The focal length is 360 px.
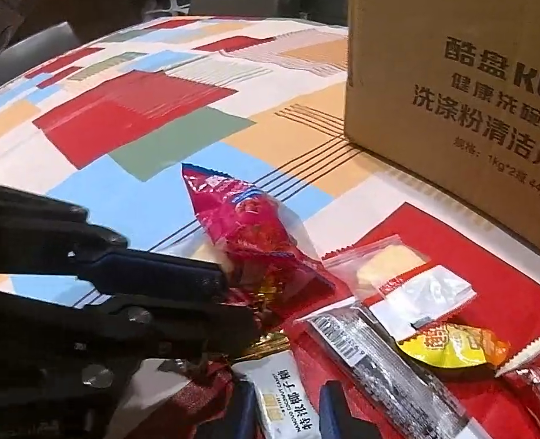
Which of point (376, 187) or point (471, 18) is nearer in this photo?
point (471, 18)

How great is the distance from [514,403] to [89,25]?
2583 mm

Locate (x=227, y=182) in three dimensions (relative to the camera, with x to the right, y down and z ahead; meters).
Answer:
(-0.020, -0.017, 0.168)

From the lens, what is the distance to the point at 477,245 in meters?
0.175

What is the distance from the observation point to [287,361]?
0.408ft

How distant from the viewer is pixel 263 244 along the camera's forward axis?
140mm

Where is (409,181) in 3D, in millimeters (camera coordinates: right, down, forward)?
(87, -27, 219)

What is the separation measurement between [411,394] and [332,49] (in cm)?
47.8

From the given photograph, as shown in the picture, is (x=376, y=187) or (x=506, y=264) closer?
(x=506, y=264)

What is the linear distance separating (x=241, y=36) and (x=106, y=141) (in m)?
0.380

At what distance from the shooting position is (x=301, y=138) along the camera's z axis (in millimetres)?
267

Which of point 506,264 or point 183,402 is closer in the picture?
point 183,402

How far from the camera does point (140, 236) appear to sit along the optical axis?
19.9cm

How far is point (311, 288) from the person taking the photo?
15.8cm

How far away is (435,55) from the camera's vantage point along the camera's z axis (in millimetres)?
164

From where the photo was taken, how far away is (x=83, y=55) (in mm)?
739

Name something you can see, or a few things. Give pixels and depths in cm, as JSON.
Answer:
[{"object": "white coconut candy", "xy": [290, 418], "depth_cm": 10.7}]

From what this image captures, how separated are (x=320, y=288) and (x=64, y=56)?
3.406 feet
